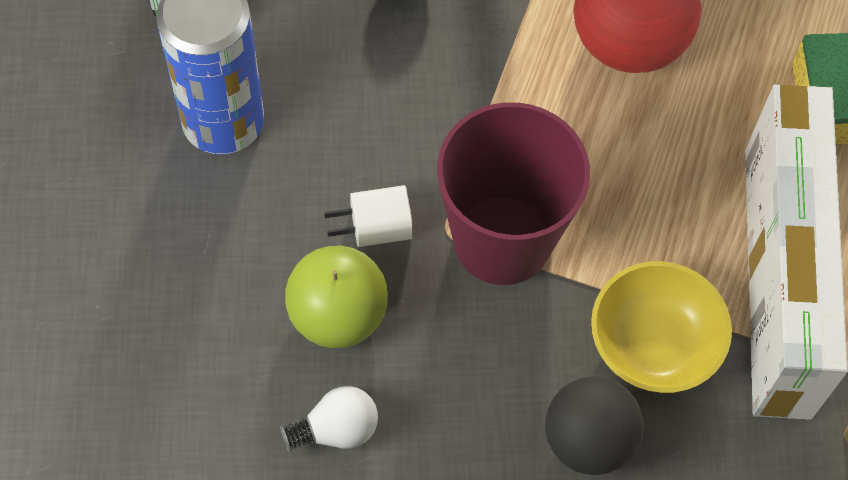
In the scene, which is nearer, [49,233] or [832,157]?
[832,157]

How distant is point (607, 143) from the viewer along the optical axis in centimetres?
107.2

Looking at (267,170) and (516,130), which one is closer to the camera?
(516,130)

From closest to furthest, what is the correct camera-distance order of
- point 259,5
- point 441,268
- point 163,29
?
point 163,29
point 441,268
point 259,5

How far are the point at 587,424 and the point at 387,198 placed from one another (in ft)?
0.633

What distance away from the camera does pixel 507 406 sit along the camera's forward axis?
3.282 feet

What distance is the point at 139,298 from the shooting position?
1.024 meters

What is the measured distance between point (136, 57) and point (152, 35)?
0.019 meters

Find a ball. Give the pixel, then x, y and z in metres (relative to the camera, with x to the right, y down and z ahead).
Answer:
[594,425], at (0.096, 0.104, 0.939)

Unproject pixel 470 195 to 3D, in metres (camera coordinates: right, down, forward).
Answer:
(0.029, -0.028, 1.033)

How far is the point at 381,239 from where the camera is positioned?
103.1 cm

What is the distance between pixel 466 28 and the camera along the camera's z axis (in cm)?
110.6

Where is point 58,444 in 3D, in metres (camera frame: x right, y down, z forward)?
(-0.216, 0.121, 0.985)

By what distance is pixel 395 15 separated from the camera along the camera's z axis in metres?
1.109

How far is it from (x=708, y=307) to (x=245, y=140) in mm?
306

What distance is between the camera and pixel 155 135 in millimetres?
1069

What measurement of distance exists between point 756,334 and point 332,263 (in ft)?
0.846

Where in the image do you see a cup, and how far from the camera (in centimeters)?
(510, 188), 104.1 centimeters

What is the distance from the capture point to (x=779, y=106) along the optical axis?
0.985 m
